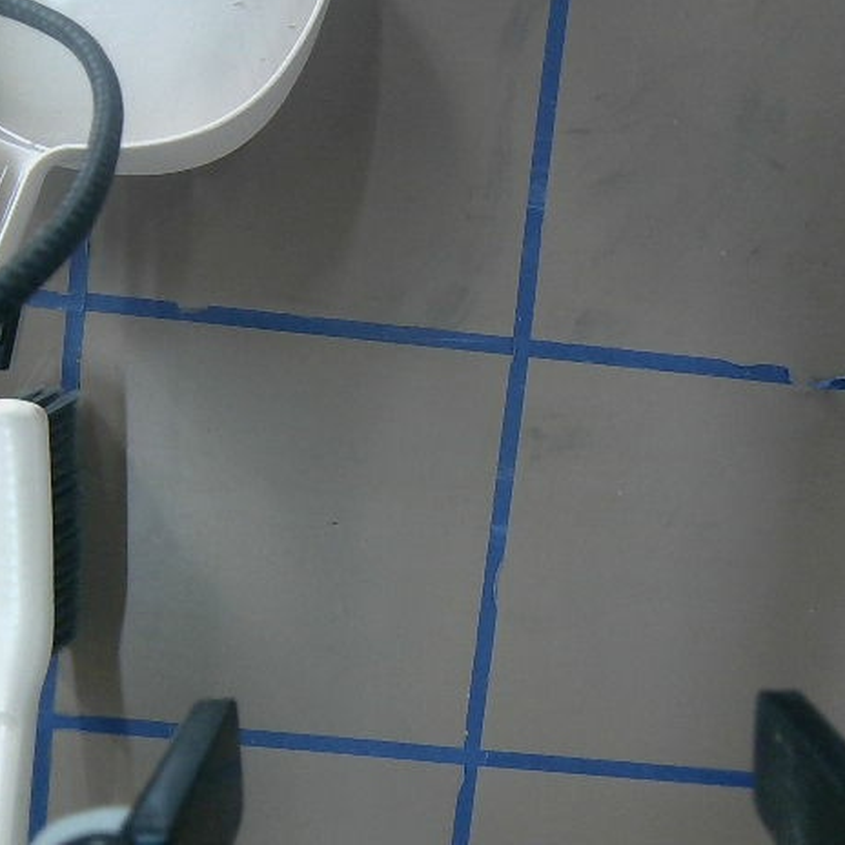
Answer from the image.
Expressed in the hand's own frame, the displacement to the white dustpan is 0.13 meters to the left, 0.22 meters up and 0.31 meters forward.
